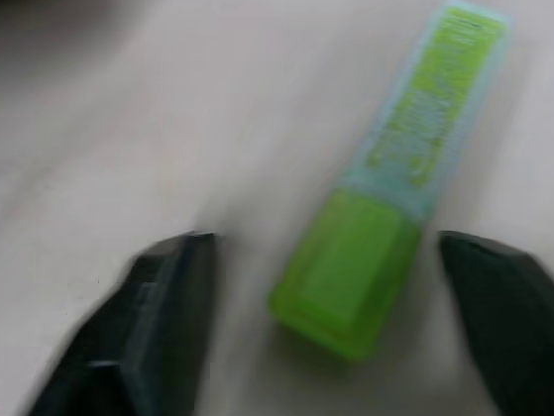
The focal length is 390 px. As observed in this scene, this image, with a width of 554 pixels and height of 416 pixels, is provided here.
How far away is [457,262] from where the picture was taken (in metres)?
0.081

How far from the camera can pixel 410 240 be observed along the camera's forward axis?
0.291 ft

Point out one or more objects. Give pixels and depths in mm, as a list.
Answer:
- highlighter (393,178): 92 mm

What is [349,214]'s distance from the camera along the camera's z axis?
89mm

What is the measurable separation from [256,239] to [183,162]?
31mm

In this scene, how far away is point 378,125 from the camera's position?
9.9cm

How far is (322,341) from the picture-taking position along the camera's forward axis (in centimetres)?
8.1

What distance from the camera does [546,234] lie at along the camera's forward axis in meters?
0.098

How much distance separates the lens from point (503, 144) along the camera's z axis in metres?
0.105

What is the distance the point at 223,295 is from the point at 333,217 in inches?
1.28

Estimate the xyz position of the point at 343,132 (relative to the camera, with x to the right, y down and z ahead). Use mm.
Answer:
(19, -21, 109)

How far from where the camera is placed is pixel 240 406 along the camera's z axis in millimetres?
85

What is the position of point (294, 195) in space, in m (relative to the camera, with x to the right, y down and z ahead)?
(0.005, -0.003, 0.104)

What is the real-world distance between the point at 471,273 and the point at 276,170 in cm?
5.4

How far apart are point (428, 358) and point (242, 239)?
5.2 cm
